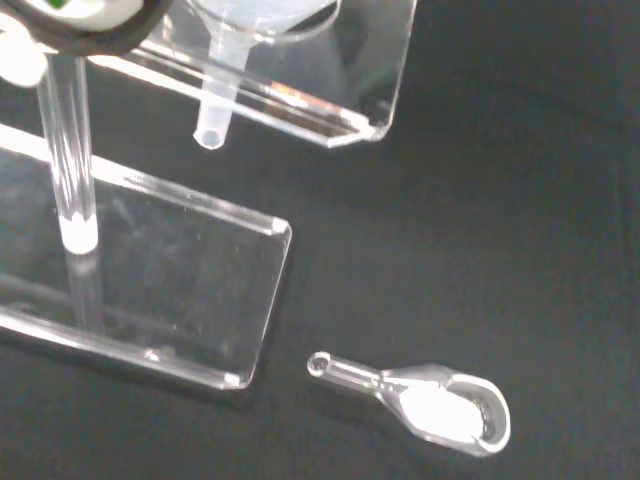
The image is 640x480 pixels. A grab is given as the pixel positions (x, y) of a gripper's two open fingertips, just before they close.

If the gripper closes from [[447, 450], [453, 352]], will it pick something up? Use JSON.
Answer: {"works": true}

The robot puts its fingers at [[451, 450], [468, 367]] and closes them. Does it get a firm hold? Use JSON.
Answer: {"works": true}

